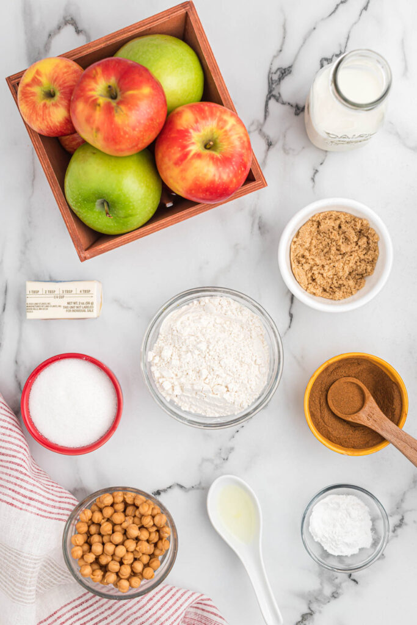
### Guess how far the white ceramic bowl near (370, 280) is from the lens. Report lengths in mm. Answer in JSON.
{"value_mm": 570}

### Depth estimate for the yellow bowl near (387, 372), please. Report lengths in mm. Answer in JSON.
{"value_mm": 583}

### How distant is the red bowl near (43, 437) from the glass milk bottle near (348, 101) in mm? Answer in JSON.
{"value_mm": 365}

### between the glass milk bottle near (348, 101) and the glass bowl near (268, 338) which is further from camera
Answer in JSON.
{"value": "glass bowl"}

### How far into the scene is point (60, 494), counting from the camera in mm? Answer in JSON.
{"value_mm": 600}

